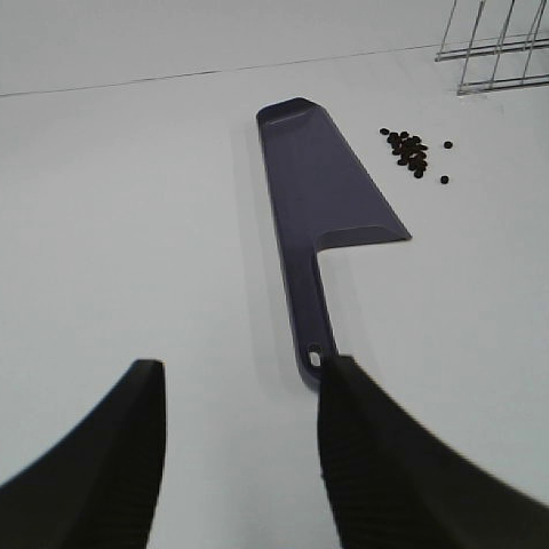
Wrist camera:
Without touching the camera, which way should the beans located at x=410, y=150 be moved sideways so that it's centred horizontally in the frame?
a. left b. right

a. left

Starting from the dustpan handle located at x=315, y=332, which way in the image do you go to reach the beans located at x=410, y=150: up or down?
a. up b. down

a. up

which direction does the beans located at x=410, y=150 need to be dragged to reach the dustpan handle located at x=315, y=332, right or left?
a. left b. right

a. left

